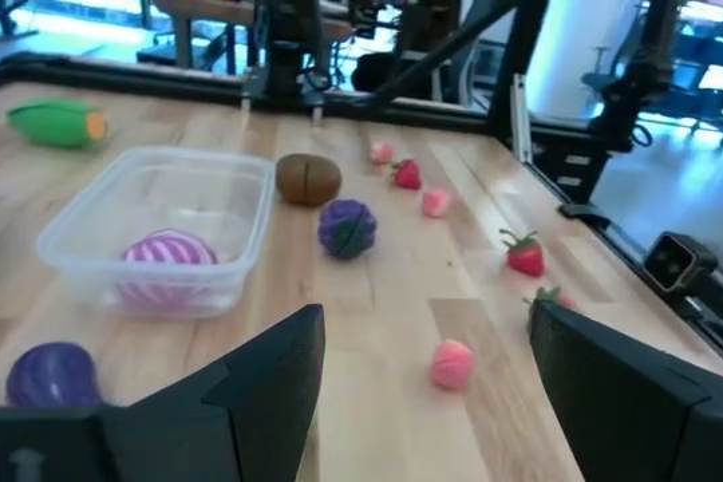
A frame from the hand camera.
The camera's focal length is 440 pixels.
<question>How would you describe where the purple eggplant near 52,374 is, relative to the fingers, on all three gripper axes?
a: right by 16.6 centimetres, then up by 6.9 centimetres, then forward by 7.1 centimetres
b: left by 16.6 centimetres, then down by 6.9 centimetres, then forward by 7.1 centimetres
c: right by 16.6 centimetres, then down by 6.9 centimetres, then forward by 7.1 centimetres
d: left by 16.6 centimetres, then up by 6.9 centimetres, then forward by 7.1 centimetres</question>
<answer>b</answer>
<question>For alignment with the brown round fruit near 308,180, is a rightward move of the end effector required?
a: No
b: Yes</question>
<answer>a</answer>
<question>Compute the distance along the gripper's forward axis from the finger tips to the brown round fruit near 308,180.
a: 66.2 centimetres
b: 31.4 centimetres
c: 139.5 centimetres</question>
<answer>b</answer>
